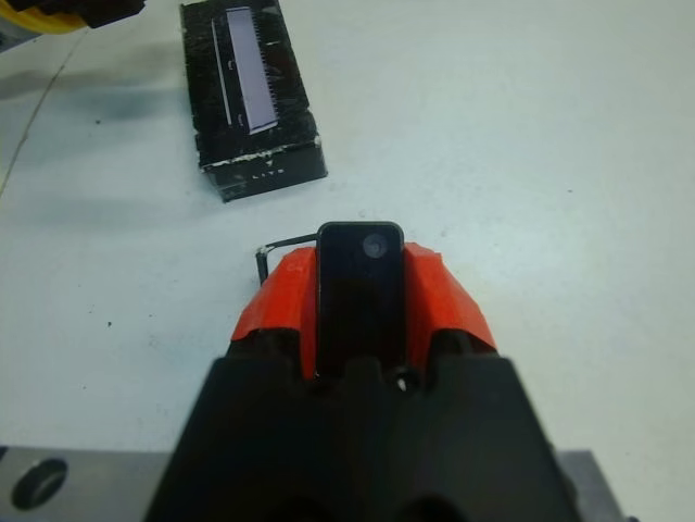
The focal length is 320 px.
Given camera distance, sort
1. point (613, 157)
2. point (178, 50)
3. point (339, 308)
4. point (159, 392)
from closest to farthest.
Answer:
point (339, 308), point (159, 392), point (613, 157), point (178, 50)

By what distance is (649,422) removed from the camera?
12.6 cm

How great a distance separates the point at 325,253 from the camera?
0.379 feet

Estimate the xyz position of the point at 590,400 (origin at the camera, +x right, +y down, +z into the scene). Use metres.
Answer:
(0.093, 0.048, 0.129)

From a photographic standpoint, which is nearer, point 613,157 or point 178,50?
point 613,157

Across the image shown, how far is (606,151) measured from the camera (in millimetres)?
162

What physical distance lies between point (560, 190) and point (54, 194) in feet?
0.84

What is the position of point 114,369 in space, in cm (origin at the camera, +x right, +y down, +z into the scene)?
(-10.5, 3.8, 13.9)

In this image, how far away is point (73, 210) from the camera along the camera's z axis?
16.3 cm

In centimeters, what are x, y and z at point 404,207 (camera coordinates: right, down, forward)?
(2.3, -3.6, 15.7)

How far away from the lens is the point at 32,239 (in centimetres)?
15.9

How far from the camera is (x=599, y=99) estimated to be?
0.561ft

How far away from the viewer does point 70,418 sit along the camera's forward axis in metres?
0.13

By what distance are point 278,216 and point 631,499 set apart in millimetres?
186

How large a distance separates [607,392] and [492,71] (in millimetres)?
170

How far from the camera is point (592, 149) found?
0.16 m

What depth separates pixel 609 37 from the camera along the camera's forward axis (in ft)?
0.60

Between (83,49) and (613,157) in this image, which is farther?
(83,49)

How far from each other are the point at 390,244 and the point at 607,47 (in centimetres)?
19.2

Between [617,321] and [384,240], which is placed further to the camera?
[617,321]

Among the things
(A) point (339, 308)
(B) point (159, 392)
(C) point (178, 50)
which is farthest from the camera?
(C) point (178, 50)

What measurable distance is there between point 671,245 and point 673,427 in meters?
0.08

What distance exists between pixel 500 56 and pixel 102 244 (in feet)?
0.77
